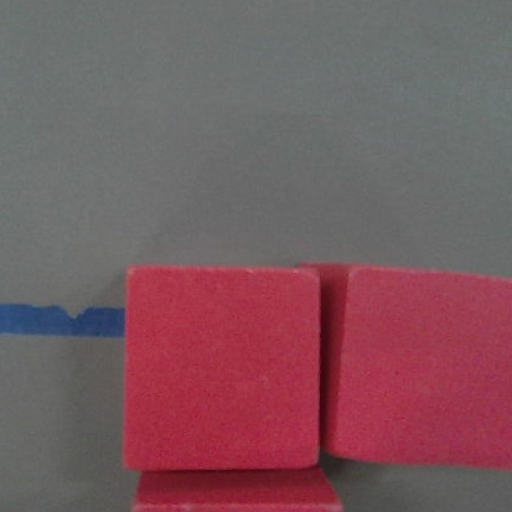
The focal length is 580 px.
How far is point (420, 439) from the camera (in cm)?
14.9
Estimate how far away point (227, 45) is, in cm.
20.2
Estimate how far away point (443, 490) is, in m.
0.20
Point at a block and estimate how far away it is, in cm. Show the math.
Location: (222, 360)
Endpoints: (221, 267), (221, 469)
Apparent size = 469 - 267 = 202 px
True size ≈ 5.2 cm
Depth = focal length · true size / apparent size = 580 · 5.2 / 202 = 14.9 cm
